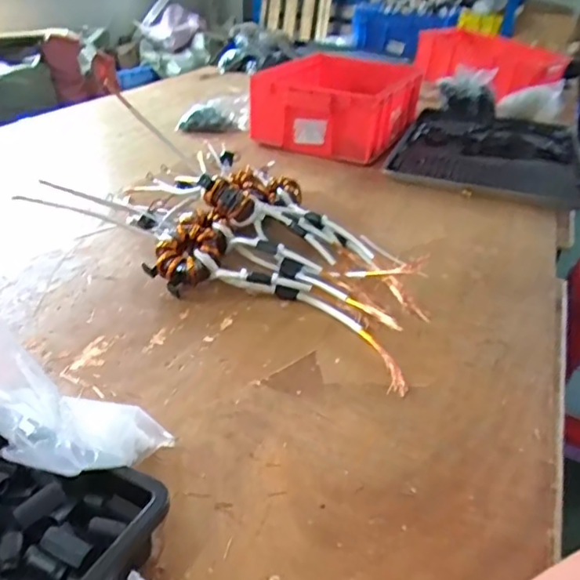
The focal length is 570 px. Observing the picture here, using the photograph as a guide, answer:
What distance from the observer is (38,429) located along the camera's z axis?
0.35 meters

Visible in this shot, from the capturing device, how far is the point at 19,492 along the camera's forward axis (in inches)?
15.36

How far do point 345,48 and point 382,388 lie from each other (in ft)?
6.91

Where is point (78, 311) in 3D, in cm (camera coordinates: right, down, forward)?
(-25.7, 2.6, 69.2)

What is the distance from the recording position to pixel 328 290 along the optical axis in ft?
2.38

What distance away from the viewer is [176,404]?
0.56 metres

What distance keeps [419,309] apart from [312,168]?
0.51m

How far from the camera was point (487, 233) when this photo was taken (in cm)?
91.6

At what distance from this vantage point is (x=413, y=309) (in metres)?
0.73

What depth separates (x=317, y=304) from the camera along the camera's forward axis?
720 mm

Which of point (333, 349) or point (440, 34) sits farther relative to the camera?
point (440, 34)

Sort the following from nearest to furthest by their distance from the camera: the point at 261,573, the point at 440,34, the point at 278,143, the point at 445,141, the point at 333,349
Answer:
the point at 261,573 < the point at 333,349 < the point at 278,143 < the point at 445,141 < the point at 440,34

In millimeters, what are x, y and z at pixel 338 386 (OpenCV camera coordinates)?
(51, 101, 593)

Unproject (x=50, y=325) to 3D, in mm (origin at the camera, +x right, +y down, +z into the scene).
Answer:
(-279, 42, 664)

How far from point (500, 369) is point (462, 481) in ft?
0.61

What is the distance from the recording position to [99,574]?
359 mm

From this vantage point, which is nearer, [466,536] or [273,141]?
[466,536]

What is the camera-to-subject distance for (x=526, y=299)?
2.562 ft

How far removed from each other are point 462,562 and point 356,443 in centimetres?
13.4

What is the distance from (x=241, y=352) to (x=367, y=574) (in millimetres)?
282

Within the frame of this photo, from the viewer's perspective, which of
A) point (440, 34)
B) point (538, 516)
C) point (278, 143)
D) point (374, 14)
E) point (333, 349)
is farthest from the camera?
point (374, 14)

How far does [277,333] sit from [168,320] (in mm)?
133

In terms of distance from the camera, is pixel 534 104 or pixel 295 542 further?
pixel 534 104
